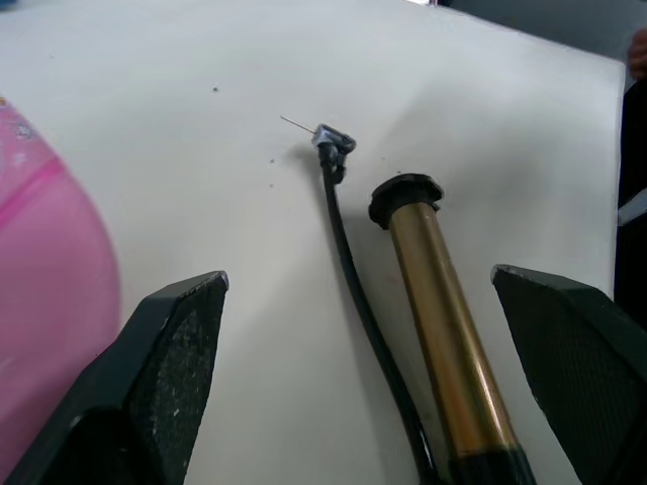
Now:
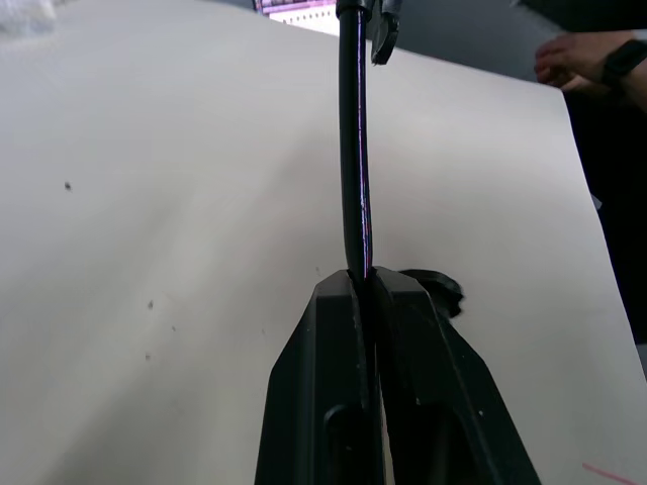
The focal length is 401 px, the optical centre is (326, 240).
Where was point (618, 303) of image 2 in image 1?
[615, 210]
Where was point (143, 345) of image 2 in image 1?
[262, 179]
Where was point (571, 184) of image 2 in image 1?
[607, 129]
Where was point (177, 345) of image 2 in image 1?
[284, 182]
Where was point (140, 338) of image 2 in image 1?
[260, 175]
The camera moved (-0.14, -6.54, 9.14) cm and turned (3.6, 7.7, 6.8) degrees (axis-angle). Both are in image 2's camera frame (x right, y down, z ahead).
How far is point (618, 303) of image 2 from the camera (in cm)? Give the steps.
Match in image 1: (615, 210)
Lens distortion: small
Without the rotation = (615, 210) rotated by (-3.6, -7.7, -6.8) degrees = (535, 209)
Disparity in y = 209 − 303 = -94 px
Pixels from centre = 209 − 240 = -31 px
Depth = (focal length × move down − pixels from centre × move ahead) ÷ disparity = (401 × (-6.54) − (-31) × 9.14) ÷ (-94) = (-2622.54 − (-283.34)) ÷ (-94) = -2339.2 ÷ (-94) = 24.9 cm
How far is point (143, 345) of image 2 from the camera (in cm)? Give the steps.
Match in image 1: (262, 179)
Lens distortion: small
Without the rotation = (262, 179) rotated by (-3.6, -7.7, -6.8) degrees = (200, 214)
Disparity in y = 214 − 345 = -131 px
Pixels from centre = 214 − 240 = -26 px
Depth = (focal length × move down − pixels from centre × move ahead) ÷ disparity = (401 × (-6.54) − (-26) × 9.14) ÷ (-131) = (-2622.54 − (-237.64)) ÷ (-131) = -2384.9 ÷ (-131) = 18.2 cm
